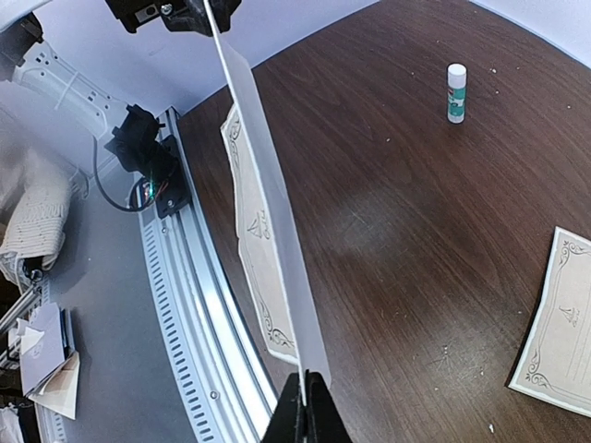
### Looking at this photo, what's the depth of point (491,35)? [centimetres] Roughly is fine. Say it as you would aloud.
forty-four centimetres

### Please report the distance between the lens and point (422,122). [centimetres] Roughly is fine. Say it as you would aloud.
forty-one centimetres

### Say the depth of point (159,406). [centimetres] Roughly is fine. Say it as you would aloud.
thirty-five centimetres

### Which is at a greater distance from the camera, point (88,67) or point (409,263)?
point (88,67)

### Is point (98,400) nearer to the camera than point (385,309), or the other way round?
point (385,309)

